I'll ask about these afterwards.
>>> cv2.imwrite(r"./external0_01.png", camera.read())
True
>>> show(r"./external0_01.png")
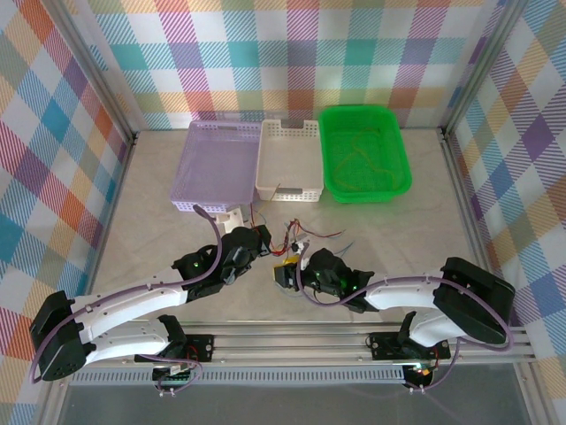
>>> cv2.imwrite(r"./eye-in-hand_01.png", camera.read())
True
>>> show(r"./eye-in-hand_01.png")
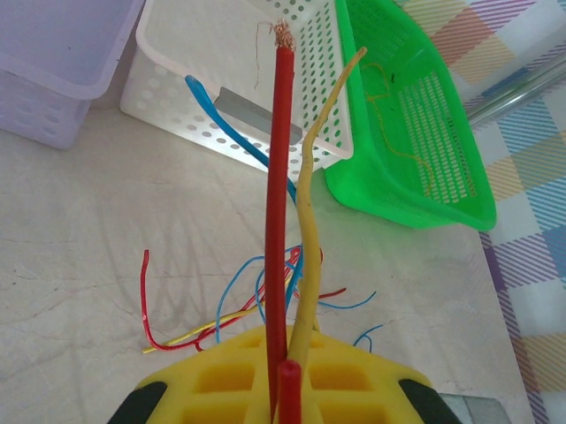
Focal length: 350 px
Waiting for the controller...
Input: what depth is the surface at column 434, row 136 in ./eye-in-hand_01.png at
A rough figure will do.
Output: 55 cm
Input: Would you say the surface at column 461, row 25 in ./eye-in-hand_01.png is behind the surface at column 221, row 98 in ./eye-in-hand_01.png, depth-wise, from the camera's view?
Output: Yes
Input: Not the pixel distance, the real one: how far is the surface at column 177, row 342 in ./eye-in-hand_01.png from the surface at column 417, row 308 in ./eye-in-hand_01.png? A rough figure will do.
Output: 32 cm
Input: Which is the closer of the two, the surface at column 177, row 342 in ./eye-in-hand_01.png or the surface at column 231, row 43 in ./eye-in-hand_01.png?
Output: The surface at column 177, row 342 in ./eye-in-hand_01.png
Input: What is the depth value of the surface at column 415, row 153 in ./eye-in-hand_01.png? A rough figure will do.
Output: 57 cm
